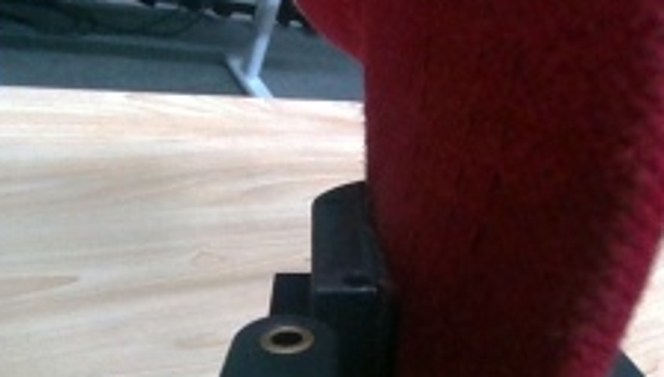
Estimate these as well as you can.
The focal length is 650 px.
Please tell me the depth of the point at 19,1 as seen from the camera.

Roughly 74.1 in.

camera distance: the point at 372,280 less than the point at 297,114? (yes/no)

Yes.

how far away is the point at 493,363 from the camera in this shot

Roughly 2.6 in.

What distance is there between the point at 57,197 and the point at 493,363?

Roughly 13.6 in.

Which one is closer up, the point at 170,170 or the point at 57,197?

The point at 57,197.

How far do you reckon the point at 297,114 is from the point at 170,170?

Roughly 6.4 in.

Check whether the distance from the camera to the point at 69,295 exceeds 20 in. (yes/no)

No.

